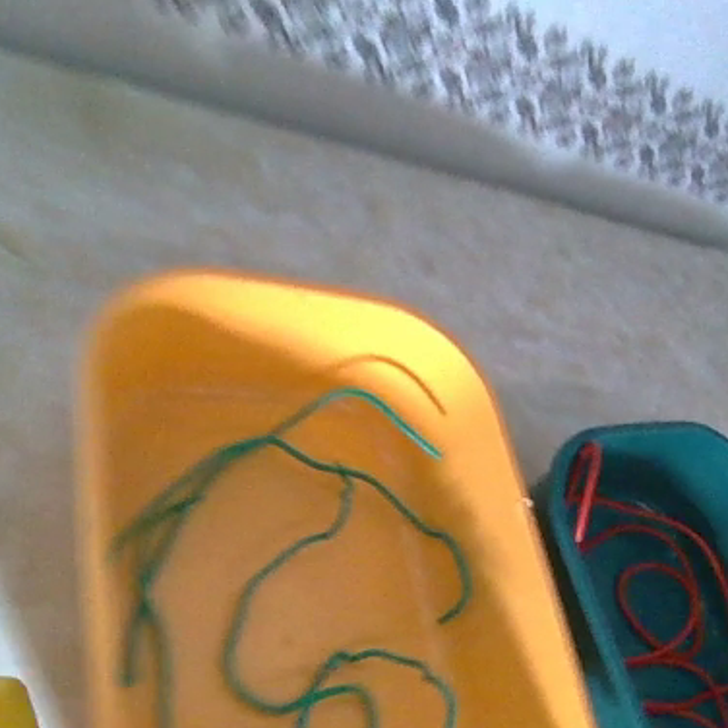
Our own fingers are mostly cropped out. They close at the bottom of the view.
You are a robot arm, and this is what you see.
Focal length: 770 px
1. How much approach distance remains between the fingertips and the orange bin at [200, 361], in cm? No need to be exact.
Approximately 22 cm.
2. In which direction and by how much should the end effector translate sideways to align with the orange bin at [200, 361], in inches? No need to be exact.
Should be 3 in to the left.
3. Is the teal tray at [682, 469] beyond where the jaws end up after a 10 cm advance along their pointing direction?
yes
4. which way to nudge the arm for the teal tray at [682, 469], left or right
Going by the photo, right.
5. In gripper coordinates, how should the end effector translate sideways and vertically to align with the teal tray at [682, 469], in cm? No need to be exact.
Move the gripper 14 cm to the right and 12 cm down.
